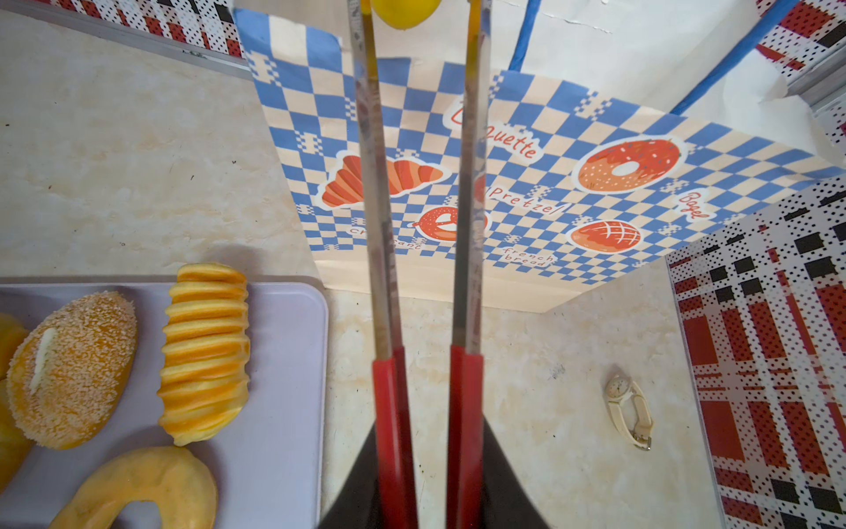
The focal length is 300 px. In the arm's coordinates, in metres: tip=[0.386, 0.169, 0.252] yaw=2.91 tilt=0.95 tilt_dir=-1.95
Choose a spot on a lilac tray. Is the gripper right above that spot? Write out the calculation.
Lilac tray: pixel (262, 456)
Going straight down, the gripper lands at: (425, 427)
Error right in the picture ≈ -0.104 m
Error up in the picture ≈ -0.026 m
Picture right, in the arm's axes = (cos(yaw), sin(yaw)) = (cos(2.91), sin(2.91)) = (-0.973, 0.230)
Picture up, in the arm's axes = (-sin(yaw), cos(yaw)) = (-0.230, -0.973)
Move = error right * picture right + error up * picture up = -0.104 * (-0.973, 0.230) + (-0.026) * (-0.230, -0.973) = (0.107, 0.001) m
Goal = tip + move = (0.386, 0.169) + (0.107, 0.001) = (0.493, 0.170) m
Length of the move = sqrt(0.107^2 + 0.001^2) = 0.107 m
Lined up (within 0.02 m)? 0.107 >= 0.02, so no
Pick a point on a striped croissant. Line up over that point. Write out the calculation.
Striped croissant: pixel (207, 346)
Going straight down, the gripper lands at: (425, 427)
Error right in the picture ≈ -0.154 m
Error up in the picture ≈ 0.055 m
Picture right, in the arm's axes = (cos(yaw), sin(yaw)) = (cos(2.91), sin(2.91)) = (-0.973, 0.230)
Picture up, in the arm's axes = (-sin(yaw), cos(yaw)) = (-0.230, -0.973)
Move = error right * picture right + error up * picture up = -0.154 * (-0.973, 0.230) + 0.055 * (-0.230, -0.973) = (0.137, -0.089) m
Goal = tip + move = (0.386, 0.169) + (0.137, -0.089) = (0.523, 0.080) m
Length of the move = sqrt(0.137^2 + (-0.089)^2) = 0.163 m
Already lined up (within 0.02 m)? 0.163 >= 0.02, so no
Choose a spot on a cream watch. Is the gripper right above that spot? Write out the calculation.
Cream watch: pixel (621, 390)
Going straight down, the gripper lands at: (425, 427)
Error right in the picture ≈ 0.277 m
Error up in the picture ≈ 0.027 m
Picture right, in the arm's axes = (cos(yaw), sin(yaw)) = (cos(2.91), sin(2.91)) = (-0.973, 0.230)
Picture up, in the arm's axes = (-sin(yaw), cos(yaw)) = (-0.230, -0.973)
Move = error right * picture right + error up * picture up = 0.277 * (-0.973, 0.230) + 0.027 * (-0.230, -0.973) = (-0.276, 0.037) m
Goal = tip + move = (0.386, 0.169) + (-0.276, 0.037) = (0.110, 0.206) m
Length of the move = sqrt((-0.276)^2 + 0.037^2) = 0.278 m
Lined up (within 0.02 m)? 0.278 >= 0.02, so no
